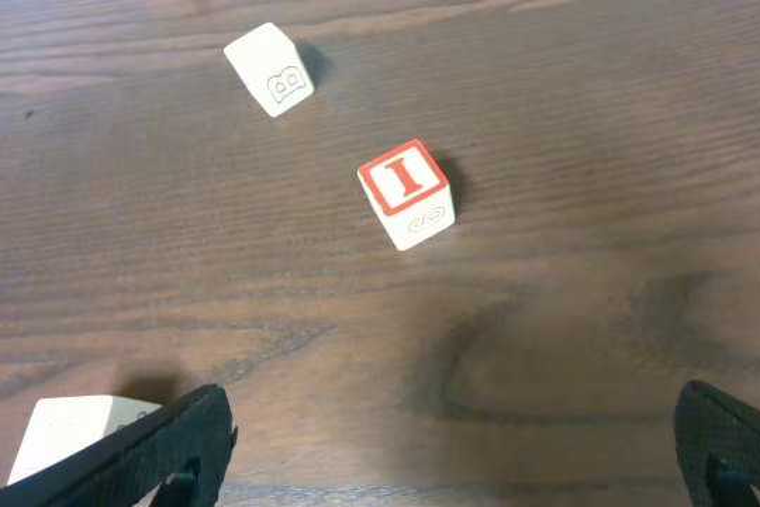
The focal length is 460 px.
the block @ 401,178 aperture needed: 1.2 in
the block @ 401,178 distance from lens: 7.4 in
